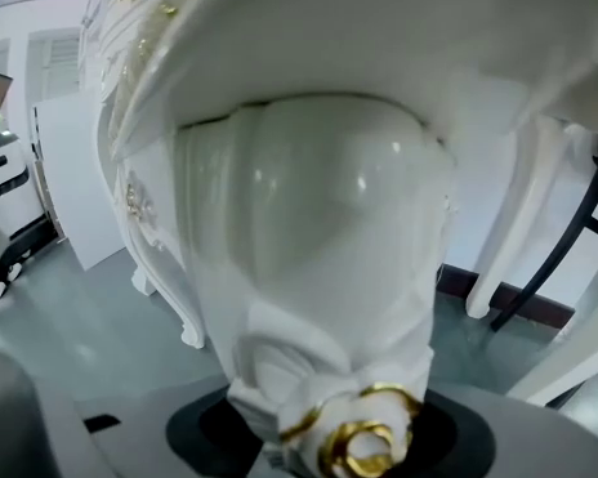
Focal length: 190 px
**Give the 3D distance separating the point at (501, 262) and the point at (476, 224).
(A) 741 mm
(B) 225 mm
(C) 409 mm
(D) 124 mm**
D

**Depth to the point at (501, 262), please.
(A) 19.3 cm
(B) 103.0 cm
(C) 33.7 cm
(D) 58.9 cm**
C

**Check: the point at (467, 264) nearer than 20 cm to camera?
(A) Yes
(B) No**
B

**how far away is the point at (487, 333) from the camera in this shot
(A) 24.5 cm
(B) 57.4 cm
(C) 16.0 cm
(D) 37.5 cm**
D

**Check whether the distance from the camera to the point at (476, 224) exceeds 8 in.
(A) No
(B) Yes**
B

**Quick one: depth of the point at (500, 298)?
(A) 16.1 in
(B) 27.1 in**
A

